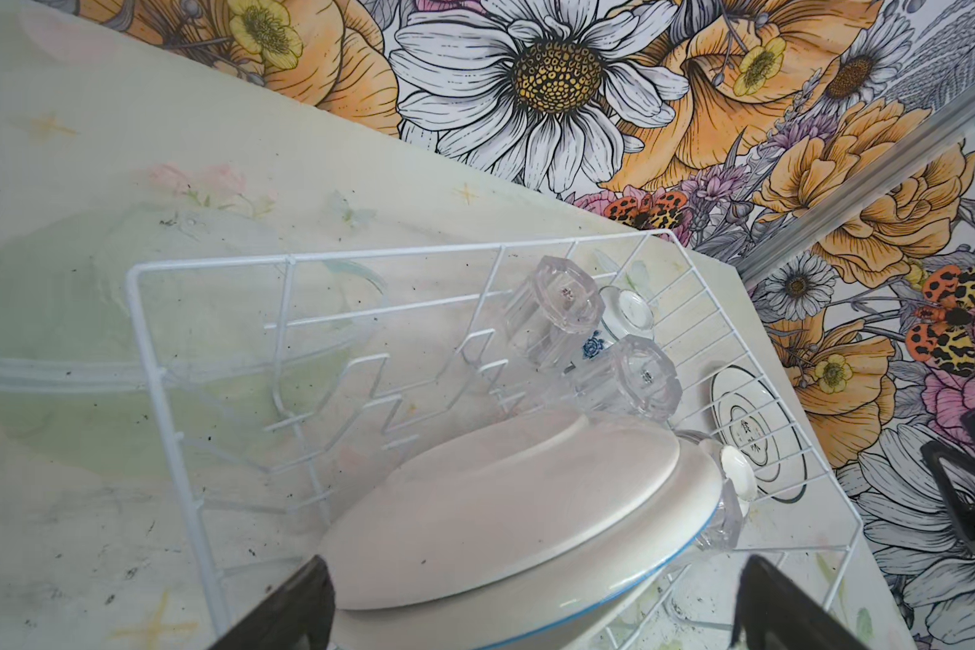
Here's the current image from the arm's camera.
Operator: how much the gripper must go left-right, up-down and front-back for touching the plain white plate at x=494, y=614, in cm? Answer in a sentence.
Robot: Move the gripper 1.3 cm left, 4.1 cm down and 2.1 cm forward.
